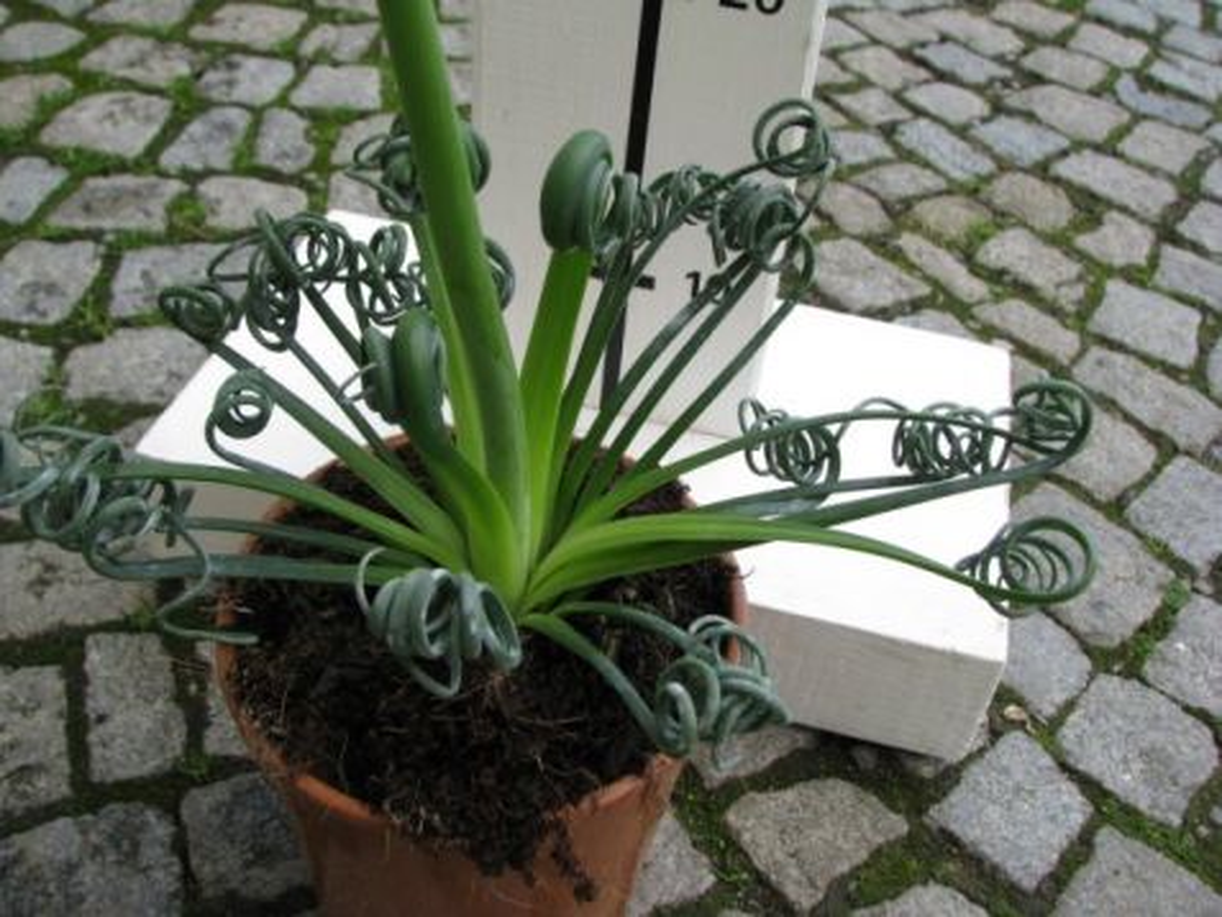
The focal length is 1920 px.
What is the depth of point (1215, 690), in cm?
78.6
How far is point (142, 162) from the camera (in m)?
1.007
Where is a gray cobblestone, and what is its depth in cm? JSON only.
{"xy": [1138, 746], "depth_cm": 75.7}
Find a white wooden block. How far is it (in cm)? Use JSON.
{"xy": [792, 590], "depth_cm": 70.9}
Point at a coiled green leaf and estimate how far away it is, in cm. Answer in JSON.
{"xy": [439, 623], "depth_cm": 46.4}
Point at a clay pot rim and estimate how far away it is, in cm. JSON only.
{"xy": [362, 808], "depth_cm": 53.3}
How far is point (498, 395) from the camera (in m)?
0.506
